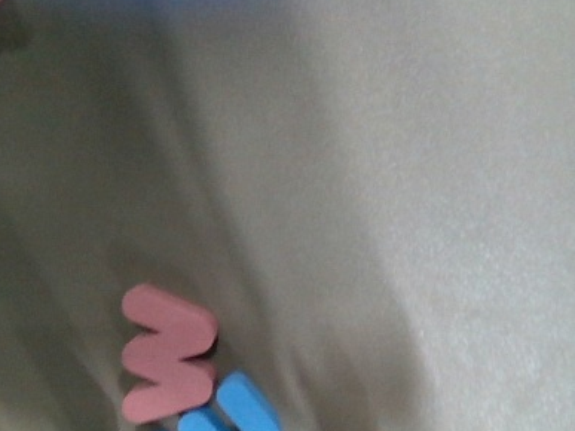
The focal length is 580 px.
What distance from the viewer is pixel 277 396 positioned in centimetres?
15.4

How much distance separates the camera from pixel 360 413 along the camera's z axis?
153mm

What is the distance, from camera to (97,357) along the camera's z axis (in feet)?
0.512

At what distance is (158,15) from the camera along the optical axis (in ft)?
0.495

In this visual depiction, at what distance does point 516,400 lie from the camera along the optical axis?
15.1 centimetres

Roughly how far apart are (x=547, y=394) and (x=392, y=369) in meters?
0.042

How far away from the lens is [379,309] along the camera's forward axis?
15.2 cm

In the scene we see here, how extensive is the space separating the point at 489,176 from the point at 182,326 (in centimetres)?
8.9

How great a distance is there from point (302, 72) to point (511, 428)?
110 mm

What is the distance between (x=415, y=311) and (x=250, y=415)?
5.2 centimetres

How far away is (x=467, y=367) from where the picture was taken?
151 millimetres

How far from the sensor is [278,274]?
0.500ft

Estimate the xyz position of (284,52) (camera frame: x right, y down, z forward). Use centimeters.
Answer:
(-0.1, -4.1, 15.0)

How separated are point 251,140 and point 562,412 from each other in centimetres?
11.0

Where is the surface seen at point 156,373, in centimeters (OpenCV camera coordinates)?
(-3.5, 4.2, 14.9)

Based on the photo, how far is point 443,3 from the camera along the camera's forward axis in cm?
14.7

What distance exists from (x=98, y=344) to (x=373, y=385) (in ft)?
0.249

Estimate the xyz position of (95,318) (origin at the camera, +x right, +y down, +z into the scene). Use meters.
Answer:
(-0.053, 0.028, 0.155)
